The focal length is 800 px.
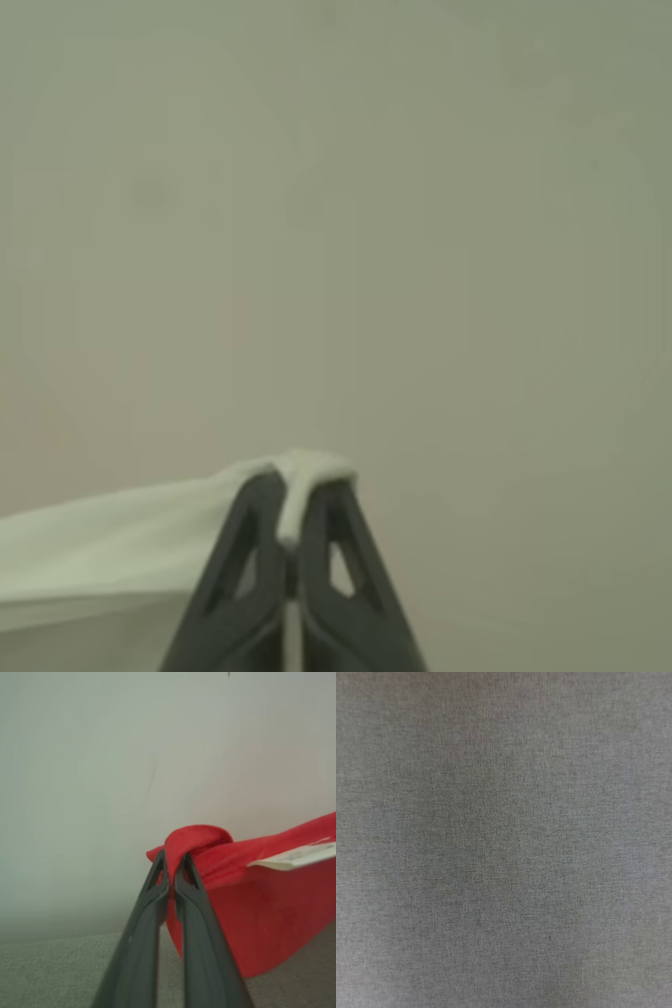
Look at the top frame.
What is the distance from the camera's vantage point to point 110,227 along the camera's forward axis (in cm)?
27.3

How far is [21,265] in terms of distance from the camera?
275 mm

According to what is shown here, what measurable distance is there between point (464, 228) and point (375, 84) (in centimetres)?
5.8

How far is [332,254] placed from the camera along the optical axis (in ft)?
0.900

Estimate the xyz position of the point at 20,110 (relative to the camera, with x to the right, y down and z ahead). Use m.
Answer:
(-0.104, -0.074, 0.268)

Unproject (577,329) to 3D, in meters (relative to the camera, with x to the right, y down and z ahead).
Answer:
(0.083, -0.001, 0.278)

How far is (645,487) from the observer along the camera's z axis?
285 millimetres

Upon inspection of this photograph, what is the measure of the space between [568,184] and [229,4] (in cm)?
12.8

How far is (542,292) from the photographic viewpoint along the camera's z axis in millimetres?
276

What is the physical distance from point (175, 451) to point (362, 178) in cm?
11.6

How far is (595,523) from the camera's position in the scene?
0.287 metres

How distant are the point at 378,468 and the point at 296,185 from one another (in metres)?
0.103

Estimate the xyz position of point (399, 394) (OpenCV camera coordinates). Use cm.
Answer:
(2.3, 2.1, 28.1)

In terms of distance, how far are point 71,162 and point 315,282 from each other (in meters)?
0.091

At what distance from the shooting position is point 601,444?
283 millimetres

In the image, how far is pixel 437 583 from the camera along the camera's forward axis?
29.2 centimetres

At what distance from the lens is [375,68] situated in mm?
283

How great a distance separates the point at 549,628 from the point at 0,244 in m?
0.243
